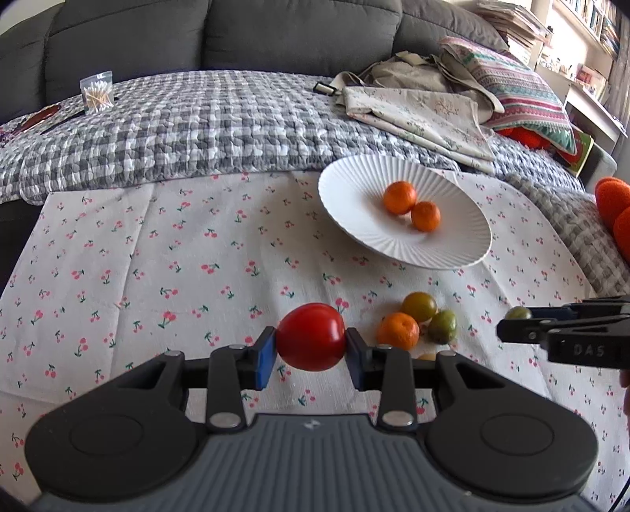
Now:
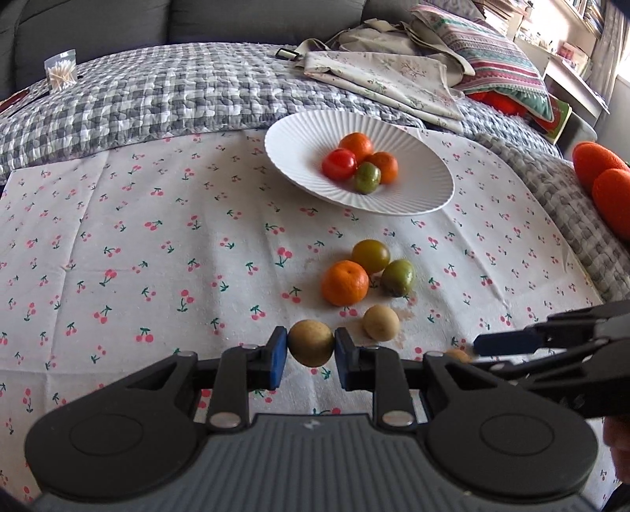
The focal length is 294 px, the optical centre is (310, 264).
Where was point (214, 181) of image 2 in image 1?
[268, 226]
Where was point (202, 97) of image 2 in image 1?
[249, 135]
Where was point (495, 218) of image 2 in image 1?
[525, 262]
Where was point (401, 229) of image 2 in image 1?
[443, 277]
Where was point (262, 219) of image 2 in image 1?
[319, 268]
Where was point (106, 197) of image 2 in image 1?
[156, 233]
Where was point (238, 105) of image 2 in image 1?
[285, 146]
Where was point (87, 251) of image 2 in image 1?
[142, 290]
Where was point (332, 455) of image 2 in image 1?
on the gripper
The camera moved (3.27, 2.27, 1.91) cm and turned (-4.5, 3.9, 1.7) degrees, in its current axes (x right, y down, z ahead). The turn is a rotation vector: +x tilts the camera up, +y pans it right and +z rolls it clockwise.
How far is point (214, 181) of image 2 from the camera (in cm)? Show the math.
In image 1: (268, 226)
Lens distortion: too large to triangulate
Depth by eye: about 29.1 cm
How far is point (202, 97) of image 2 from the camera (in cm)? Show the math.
In image 1: (249, 135)
Lens distortion: too large to triangulate
Depth by eye: about 33.5 cm
